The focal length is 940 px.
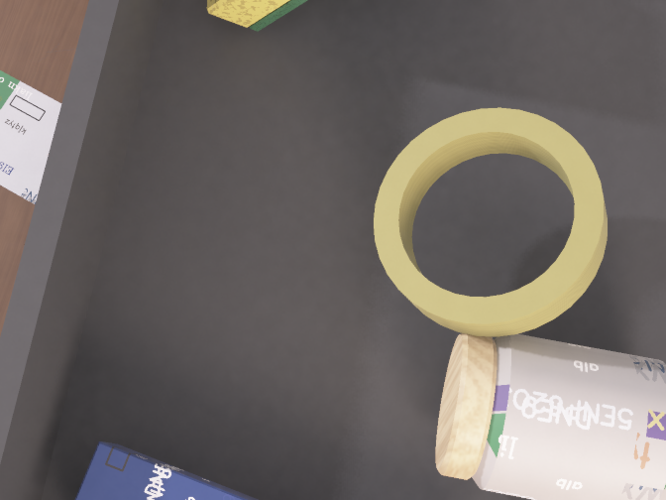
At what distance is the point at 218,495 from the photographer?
16.23 inches

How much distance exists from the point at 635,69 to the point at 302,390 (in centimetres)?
24.3

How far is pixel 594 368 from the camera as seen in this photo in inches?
15.93

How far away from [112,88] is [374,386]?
0.192 m

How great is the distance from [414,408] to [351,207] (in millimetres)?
106

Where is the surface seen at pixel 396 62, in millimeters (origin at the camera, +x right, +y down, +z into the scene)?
(34, -100, 505)

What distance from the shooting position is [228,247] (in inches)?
18.90

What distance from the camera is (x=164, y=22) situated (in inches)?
20.04

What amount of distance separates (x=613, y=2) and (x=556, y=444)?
9.95 inches

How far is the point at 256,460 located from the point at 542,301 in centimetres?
16.1

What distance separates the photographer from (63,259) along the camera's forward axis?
419 millimetres

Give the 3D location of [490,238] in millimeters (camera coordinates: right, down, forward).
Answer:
(80, -6, 482)

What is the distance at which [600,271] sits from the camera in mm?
479

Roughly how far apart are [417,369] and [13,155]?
239 millimetres

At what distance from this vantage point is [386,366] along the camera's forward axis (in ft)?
1.531

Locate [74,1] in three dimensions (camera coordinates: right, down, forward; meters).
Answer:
(-0.142, -0.137, 0.515)

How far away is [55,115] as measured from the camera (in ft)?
1.635

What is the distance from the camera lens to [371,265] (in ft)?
1.570
